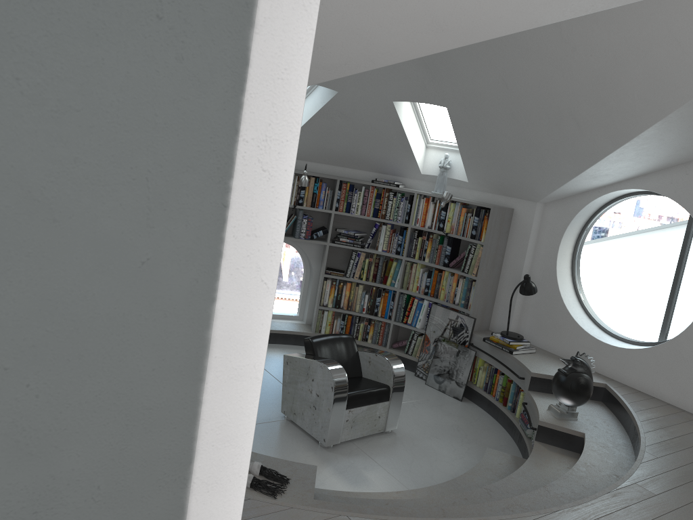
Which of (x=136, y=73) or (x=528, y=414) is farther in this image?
(x=528, y=414)

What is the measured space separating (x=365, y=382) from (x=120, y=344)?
4.10 metres

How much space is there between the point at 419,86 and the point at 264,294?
4485 mm

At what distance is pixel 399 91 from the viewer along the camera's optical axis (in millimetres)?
5782

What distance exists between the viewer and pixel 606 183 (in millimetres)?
5657

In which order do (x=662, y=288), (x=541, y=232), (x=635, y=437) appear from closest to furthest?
(x=635, y=437) → (x=541, y=232) → (x=662, y=288)

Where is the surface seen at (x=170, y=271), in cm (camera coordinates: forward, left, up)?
(136, 40, -7)

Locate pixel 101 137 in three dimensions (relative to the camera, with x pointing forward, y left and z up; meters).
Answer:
(1.21, 0.50, 0.21)

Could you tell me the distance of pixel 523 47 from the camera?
14.1 ft

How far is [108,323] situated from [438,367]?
18.3 ft

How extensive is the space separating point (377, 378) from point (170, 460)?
3969 mm

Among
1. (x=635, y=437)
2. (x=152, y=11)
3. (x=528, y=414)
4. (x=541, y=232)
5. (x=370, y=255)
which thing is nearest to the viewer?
(x=152, y=11)

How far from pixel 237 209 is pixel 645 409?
15.3 ft

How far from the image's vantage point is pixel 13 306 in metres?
1.19

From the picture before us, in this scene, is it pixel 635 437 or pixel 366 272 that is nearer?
pixel 635 437

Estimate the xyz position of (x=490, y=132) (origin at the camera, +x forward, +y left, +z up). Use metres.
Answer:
(5.58, -1.34, 1.02)

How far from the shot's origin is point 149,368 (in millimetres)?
1378

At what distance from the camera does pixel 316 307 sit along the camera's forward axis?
7163 mm

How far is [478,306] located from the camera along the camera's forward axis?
644 cm

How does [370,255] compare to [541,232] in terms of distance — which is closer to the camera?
[541,232]

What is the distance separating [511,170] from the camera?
596 centimetres

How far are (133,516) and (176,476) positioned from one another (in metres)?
0.13

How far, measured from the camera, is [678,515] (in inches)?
130
